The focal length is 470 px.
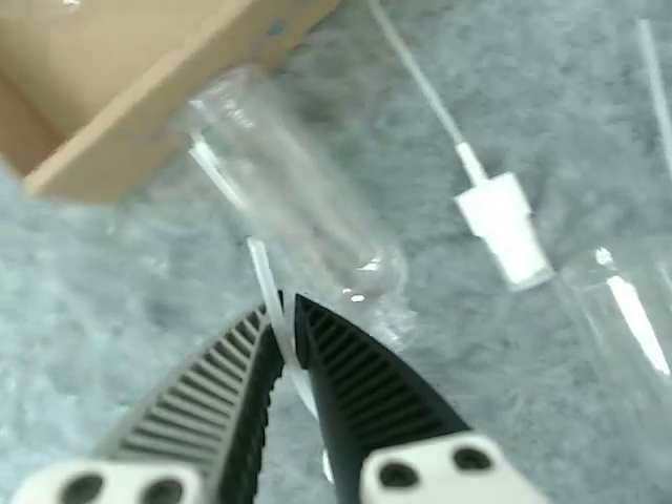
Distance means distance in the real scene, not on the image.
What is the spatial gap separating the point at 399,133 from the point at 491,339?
94 millimetres

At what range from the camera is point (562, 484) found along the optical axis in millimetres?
193

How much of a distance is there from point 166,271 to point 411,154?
0.115m

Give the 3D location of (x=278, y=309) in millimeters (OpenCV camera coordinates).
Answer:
(-15, 15, 124)

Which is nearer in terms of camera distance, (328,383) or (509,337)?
(328,383)

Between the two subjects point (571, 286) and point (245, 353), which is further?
point (571, 286)

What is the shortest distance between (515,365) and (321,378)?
0.121 meters

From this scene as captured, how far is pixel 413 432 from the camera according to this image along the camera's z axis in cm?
8.6

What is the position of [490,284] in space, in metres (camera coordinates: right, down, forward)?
(0.064, 0.012, 0.196)

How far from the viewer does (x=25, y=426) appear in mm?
205

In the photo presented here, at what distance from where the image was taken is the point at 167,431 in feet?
0.279

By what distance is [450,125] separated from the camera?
199 mm

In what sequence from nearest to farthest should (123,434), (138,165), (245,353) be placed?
1. (123,434)
2. (245,353)
3. (138,165)

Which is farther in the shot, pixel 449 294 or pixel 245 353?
pixel 449 294

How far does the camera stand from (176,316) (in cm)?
20.2

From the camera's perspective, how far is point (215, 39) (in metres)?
0.147

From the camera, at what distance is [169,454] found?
0.264 ft

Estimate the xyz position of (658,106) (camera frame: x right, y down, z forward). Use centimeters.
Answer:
(13.2, -6.0, 19.3)

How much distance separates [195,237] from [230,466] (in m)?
0.136

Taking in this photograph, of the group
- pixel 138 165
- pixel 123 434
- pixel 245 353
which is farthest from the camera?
pixel 138 165

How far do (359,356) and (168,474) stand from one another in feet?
0.159

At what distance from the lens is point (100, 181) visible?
0.170m

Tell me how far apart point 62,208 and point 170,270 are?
55 mm
